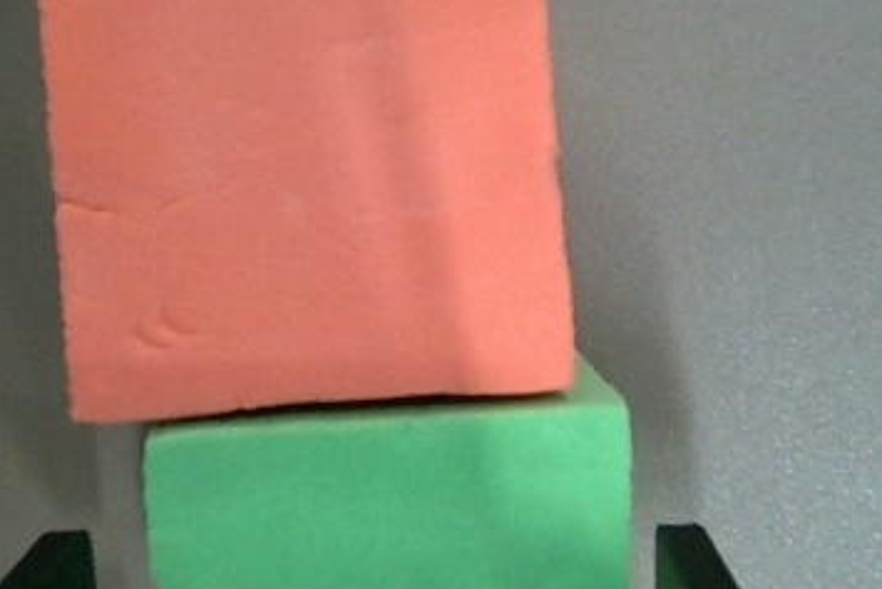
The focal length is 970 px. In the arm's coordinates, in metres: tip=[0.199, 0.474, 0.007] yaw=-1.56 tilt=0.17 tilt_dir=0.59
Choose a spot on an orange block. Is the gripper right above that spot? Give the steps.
Orange block: pixel (304, 118)
Spot straight below the gripper: (377, 545)
Error right in the picture ≈ 0.001 m
Error up in the picture ≈ 0.067 m
Picture right, in the arm's axes = (cos(yaw), sin(yaw)) = (cos(-1.56), sin(-1.56)) = (0.011, -1.000)
Picture up, in the arm's axes = (-sin(yaw), cos(yaw)) = (1.000, 0.011)
Move = error right × picture right + error up × picture up = 0.001 × (0.011, -1.000) + 0.067 × (1.000, 0.011) = (0.067, 0.000) m
Goal = tip + move = (0.199, 0.474) + (0.067, 0.000) = (0.266, 0.474) m
Distance to move = √(0.067² + 0.000²) = 0.067 m
Lined up (within 0.02 m)? 0.067 ≥ 0.02, so no
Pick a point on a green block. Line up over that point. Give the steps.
Green block: pixel (393, 582)
Spot straight below the gripper: (377, 545)
Error right in the picture ≈ 0.010 m
Error up in the picture ≈ 0.013 m (measured parallel to the ground, though from here the point appears below the landing spot)
Picture right, in the arm's axes = (cos(yaw), sin(yaw)) = (cos(-1.56), sin(-1.56)) = (0.011, -1.000)
Picture up, in the arm's axes = (-sin(yaw), cos(yaw)) = (1.000, 0.011)
Move = error right × picture right + error up × picture up = 0.010 × (0.011, -1.000) + 0.013 × (1.000, 0.011) = (0.013, -0.010) m
Goal = tip + move = (0.199, 0.474) + (0.013, -0.010) = (0.212, 0.464) m
Distance to move = √(0.013² + (-0.010)²) = 0.016 m
Already lined up (within 0.02 m)? 0.016 < 0.02, so yes
